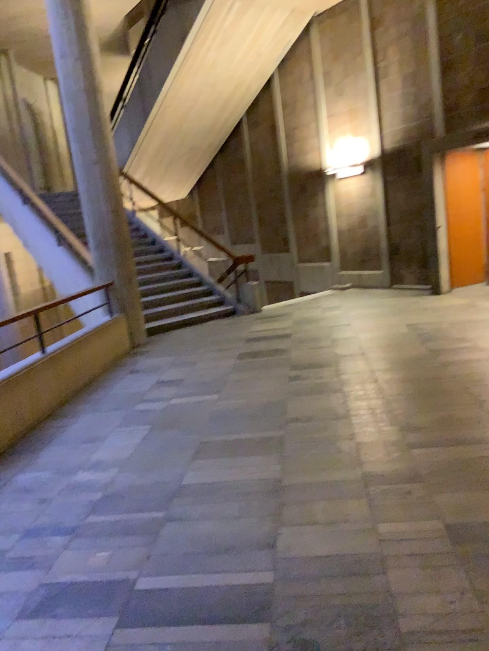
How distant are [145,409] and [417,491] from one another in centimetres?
242

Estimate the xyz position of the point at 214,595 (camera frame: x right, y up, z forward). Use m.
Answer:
(-0.12, -1.09, 2.13)

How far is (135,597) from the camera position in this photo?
2.19 m

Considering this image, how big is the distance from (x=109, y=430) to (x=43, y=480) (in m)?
0.78

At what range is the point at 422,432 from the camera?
11.0 feet

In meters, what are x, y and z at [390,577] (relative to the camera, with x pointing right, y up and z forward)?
(0.57, -1.01, 2.10)

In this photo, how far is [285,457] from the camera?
3.27 m

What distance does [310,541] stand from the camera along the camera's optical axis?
7.87 feet

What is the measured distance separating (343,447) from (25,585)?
1.86 meters

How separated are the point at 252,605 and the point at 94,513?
46.7 inches

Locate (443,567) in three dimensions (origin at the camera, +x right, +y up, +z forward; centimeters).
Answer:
(78, -97, 212)

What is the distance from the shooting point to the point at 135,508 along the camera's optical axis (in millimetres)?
2900

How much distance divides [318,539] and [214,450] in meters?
1.22

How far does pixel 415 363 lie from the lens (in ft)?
15.4

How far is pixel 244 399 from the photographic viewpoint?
434 centimetres

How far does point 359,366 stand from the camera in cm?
481

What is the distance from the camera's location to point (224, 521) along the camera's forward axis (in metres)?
2.66

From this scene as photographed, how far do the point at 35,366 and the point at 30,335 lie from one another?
1.08ft
